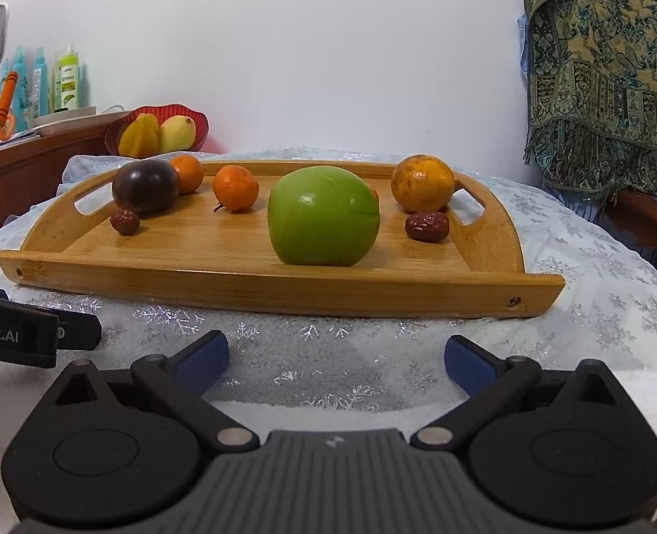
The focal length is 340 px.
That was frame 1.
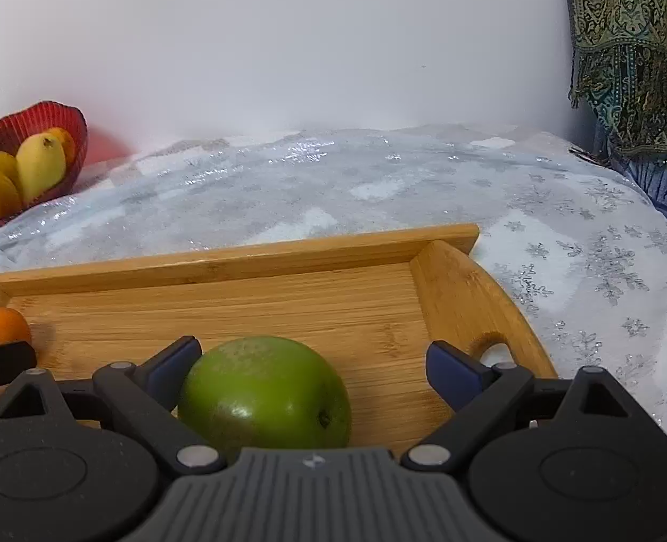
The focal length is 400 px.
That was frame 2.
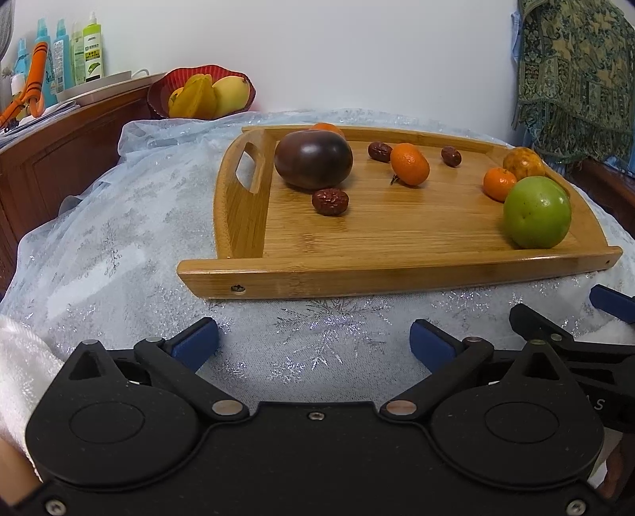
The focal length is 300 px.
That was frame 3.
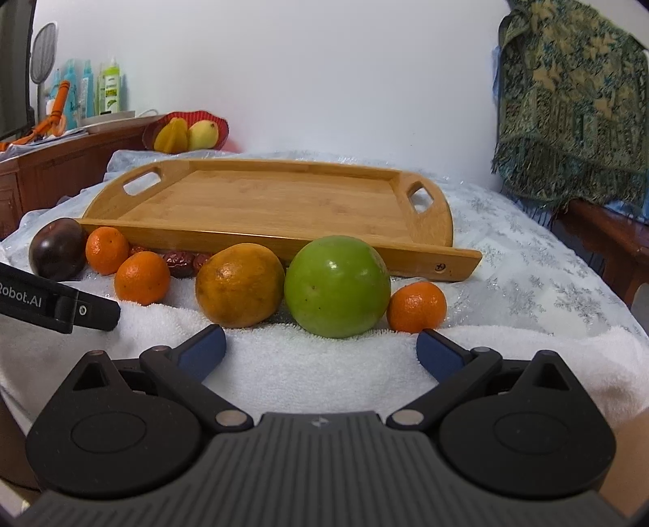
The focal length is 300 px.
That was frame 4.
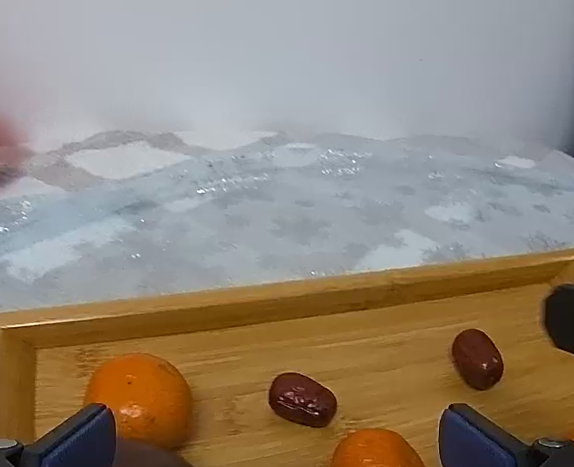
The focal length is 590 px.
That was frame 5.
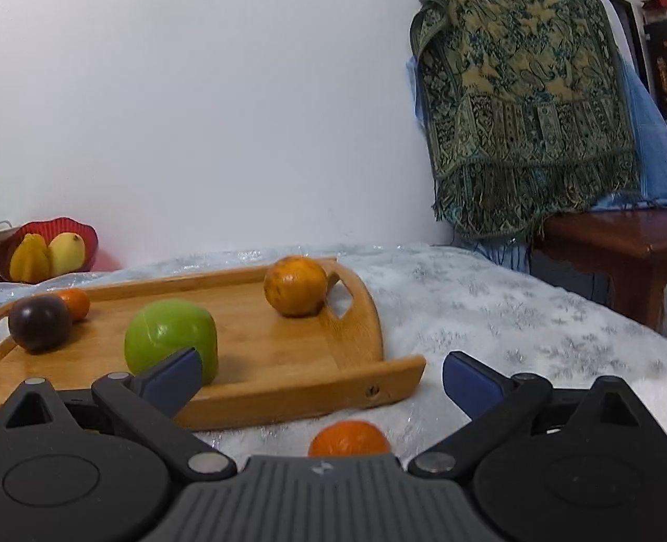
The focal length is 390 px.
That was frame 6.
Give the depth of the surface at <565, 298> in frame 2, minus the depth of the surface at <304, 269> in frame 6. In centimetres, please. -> -10.3 cm
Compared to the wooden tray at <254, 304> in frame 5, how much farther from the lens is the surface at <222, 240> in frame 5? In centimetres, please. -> roughly 9.6 cm
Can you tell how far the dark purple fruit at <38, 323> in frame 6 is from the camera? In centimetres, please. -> roughly 25.3 cm
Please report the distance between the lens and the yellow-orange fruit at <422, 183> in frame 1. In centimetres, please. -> roughly 24.9 cm
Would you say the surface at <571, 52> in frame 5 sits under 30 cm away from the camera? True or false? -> false
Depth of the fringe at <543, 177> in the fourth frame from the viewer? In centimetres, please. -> roughly 54.9 cm
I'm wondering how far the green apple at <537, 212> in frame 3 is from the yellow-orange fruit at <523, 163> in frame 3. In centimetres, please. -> roughly 13.5 cm
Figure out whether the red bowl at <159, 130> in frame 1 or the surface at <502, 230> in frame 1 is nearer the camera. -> the surface at <502, 230> in frame 1
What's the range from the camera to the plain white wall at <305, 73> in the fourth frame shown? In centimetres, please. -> roughly 66.1 cm
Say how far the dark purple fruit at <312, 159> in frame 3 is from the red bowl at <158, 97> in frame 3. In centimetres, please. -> roughly 44.2 cm
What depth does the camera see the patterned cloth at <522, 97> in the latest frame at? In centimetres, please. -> roughly 68.2 cm
